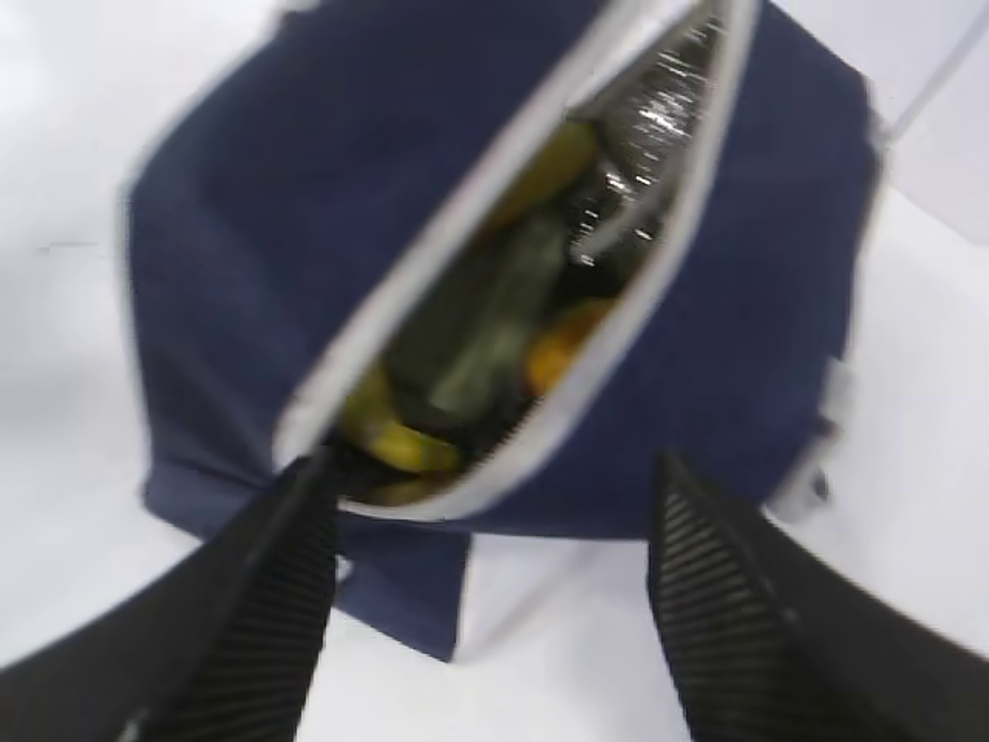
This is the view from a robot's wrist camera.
Question: Suppose the camera were aimed squarely at the orange-yellow pear at (560, 348). Which way, right or left, should it pan to center the yellow banana at (394, 441)?
Answer: left

Question: If this shot were displayed mirrored, like a selfie preview, is the yellow banana at (394, 441) on the right or left of the orange-yellow pear at (560, 348)?
Answer: right

